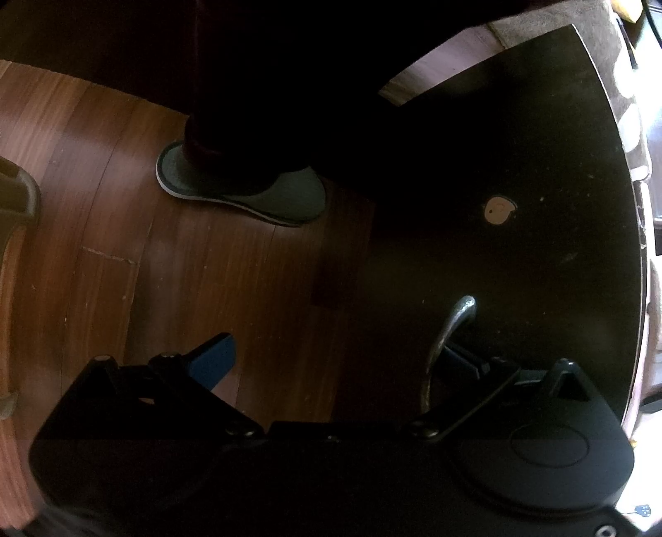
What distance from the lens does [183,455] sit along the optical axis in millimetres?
45

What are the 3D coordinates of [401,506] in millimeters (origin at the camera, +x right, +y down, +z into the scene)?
(11, 38, 38)

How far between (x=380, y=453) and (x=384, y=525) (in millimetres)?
16

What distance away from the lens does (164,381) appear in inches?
2.83

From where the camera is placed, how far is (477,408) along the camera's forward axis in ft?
0.220

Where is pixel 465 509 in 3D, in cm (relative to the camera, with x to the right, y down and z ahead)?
(2.2, 4.0, 3.6)

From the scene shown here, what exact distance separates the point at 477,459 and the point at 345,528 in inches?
1.11

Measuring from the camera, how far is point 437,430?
0.197 ft

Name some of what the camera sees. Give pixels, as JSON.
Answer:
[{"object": "metal handle", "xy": [445, 335]}]

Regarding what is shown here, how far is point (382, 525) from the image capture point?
3.5cm

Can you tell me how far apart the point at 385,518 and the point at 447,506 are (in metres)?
0.011

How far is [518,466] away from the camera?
42 millimetres

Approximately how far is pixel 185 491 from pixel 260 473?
1.4 centimetres

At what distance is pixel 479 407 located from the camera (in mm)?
67

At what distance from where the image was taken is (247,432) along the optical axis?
0.187 ft
